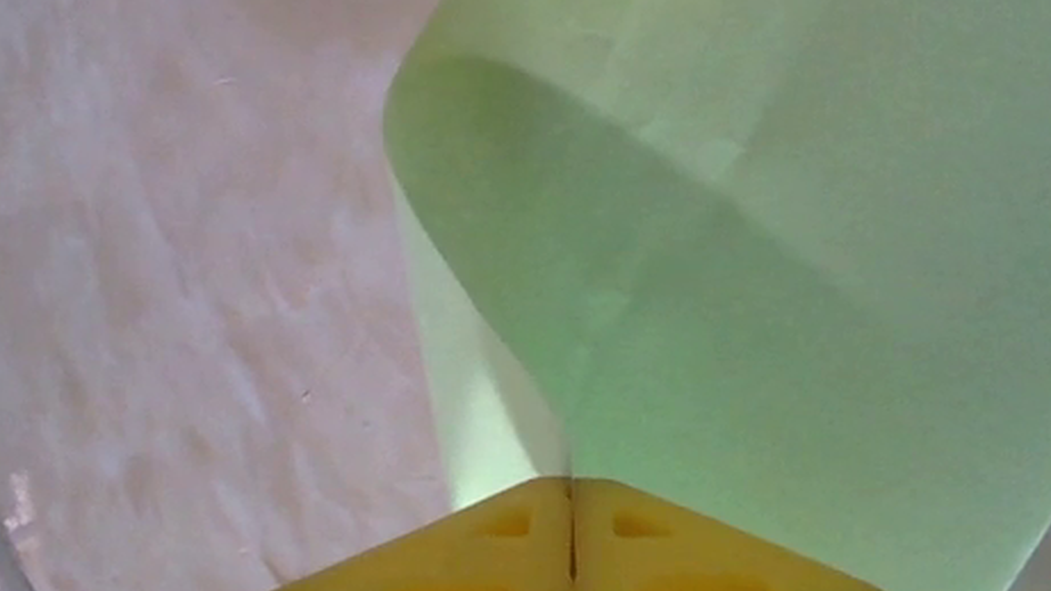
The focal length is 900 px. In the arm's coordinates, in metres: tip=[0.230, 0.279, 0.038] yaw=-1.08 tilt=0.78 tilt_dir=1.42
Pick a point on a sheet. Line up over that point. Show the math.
Sheet: pixel (862, 224)
Where the gripper would land: (706, 459)
Gap right in the picture ≈ 0.021 m
Gap up in the picture ≈ 0.031 m
Picture right, in the arm's axes = (cos(yaw), sin(yaw)) = (cos(-1.08), sin(-1.08)) = (0.471, -0.882)
Picture up, in the arm's axes = (-sin(yaw), cos(yaw)) = (0.882, 0.471)
Move = gap right × picture right + gap up × picture up = 0.021 × (0.471, -0.882) + 0.031 × (0.882, 0.471) = (0.037, -0.004) m
Target = tip + move = (0.230, 0.279) + (0.037, -0.004) = (0.267, 0.275) m
Length of the move = √(0.037² + (-0.004)²) = 0.037 m
Lined up to begin with (within 0.02 m)? 0.037 ≥ 0.02, so no
